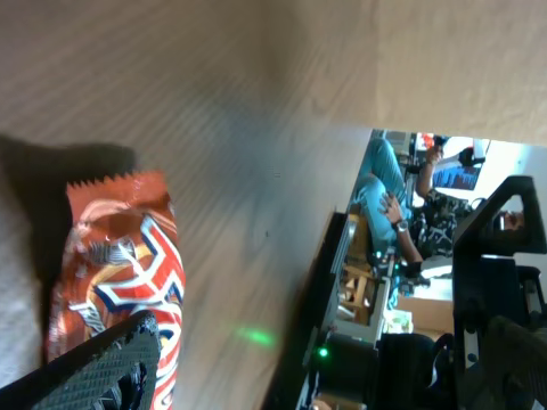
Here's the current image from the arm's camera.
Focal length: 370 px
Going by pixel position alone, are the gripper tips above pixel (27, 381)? Yes.
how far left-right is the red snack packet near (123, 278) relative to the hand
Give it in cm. Something like 6.0 centimeters left.
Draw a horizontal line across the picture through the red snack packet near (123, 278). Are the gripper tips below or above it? The gripper tips appear below the red snack packet near (123, 278) in the picture.
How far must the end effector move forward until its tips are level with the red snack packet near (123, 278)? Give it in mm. Looks like 19 millimeters.
